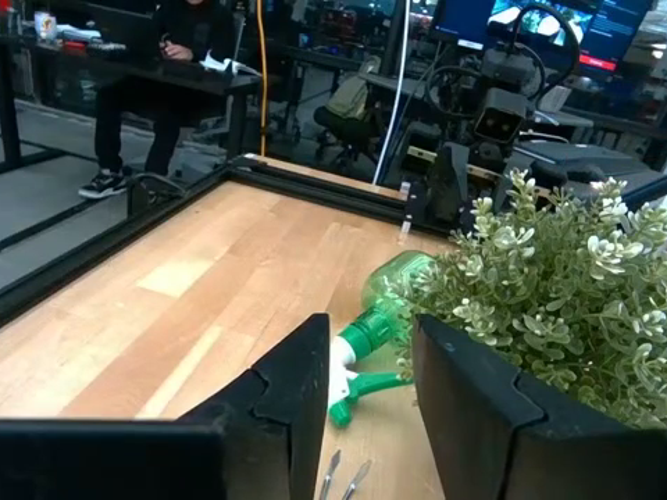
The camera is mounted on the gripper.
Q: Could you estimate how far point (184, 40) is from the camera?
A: 232.8 centimetres
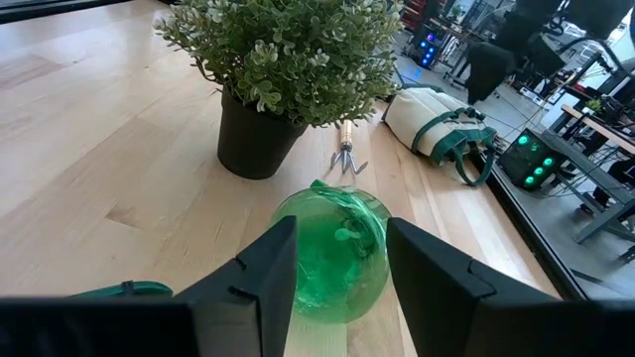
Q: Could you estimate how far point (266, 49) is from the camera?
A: 20.0 centimetres
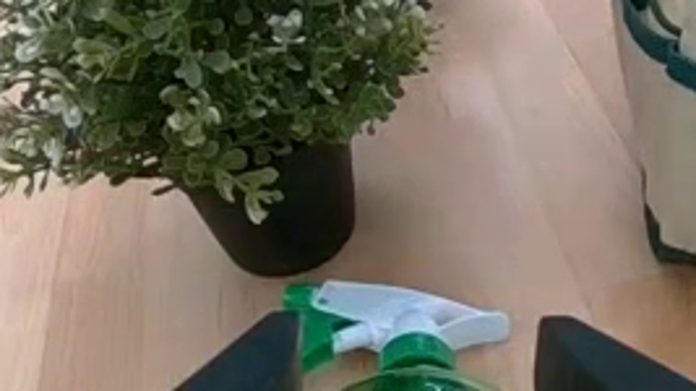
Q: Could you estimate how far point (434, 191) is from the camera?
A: 40.0 centimetres
